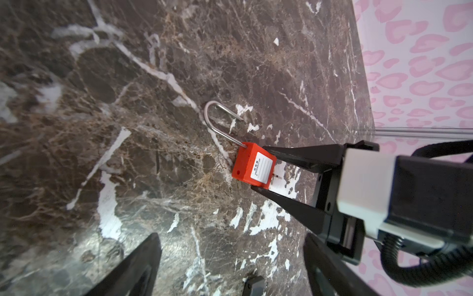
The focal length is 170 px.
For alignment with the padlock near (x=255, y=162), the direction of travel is right.
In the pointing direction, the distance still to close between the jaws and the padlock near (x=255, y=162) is 0.087 m.
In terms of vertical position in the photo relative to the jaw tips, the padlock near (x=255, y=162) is further up.
